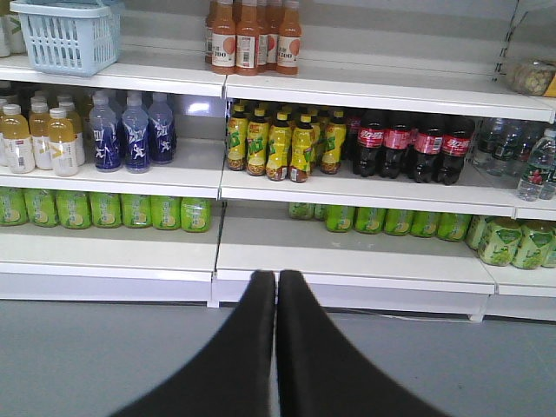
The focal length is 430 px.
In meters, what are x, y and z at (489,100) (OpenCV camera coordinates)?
(0.591, -0.260, 1.206)

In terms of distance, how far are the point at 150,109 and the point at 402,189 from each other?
798 mm

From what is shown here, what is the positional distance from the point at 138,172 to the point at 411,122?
844 millimetres

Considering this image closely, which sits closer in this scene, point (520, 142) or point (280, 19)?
point (280, 19)

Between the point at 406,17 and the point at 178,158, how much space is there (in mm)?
851

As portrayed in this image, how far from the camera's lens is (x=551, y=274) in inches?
56.77

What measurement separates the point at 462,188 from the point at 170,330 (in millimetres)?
1003

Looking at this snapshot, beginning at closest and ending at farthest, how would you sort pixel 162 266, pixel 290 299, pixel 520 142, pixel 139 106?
pixel 290 299 → pixel 139 106 → pixel 162 266 → pixel 520 142

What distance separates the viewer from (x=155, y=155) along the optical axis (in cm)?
133.3

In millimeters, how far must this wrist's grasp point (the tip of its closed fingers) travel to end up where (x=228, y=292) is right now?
1273

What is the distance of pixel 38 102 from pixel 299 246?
88.7 centimetres

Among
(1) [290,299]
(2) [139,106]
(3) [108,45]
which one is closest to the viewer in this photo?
(1) [290,299]

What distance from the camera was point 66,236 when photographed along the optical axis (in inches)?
54.44

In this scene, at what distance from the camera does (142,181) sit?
123.9 cm

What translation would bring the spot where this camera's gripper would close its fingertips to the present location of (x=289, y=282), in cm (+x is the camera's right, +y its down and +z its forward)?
(0.3, -0.8, -1.2)

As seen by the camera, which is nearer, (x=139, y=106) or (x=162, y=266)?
(x=139, y=106)

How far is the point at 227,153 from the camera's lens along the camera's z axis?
1.35 meters

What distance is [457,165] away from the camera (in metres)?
1.35

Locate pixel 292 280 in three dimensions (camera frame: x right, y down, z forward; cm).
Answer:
(0.4, 2.2, 11.0)

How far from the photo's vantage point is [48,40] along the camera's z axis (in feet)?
3.28

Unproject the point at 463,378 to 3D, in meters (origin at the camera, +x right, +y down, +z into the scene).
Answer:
(0.527, 0.524, 1.226)

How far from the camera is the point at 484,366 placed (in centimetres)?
127.1

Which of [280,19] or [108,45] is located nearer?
[108,45]

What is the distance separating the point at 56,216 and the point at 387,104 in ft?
3.61

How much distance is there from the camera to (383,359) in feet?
4.13

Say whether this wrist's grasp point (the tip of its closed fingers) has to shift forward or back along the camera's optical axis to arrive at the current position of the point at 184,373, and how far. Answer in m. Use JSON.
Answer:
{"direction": "back", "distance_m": 0.052}

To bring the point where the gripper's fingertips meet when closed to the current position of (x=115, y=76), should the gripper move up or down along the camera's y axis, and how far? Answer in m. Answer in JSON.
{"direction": "up", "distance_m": 0.324}
